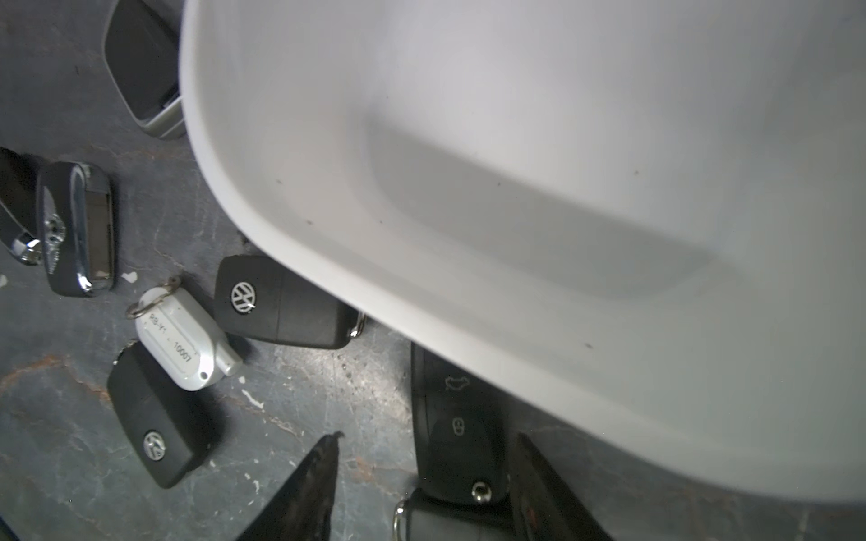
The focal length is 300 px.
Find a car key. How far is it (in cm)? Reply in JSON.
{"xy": [269, 307], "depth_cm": 12.2}
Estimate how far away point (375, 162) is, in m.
0.123
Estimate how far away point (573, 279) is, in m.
0.105
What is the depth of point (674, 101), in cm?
9.7
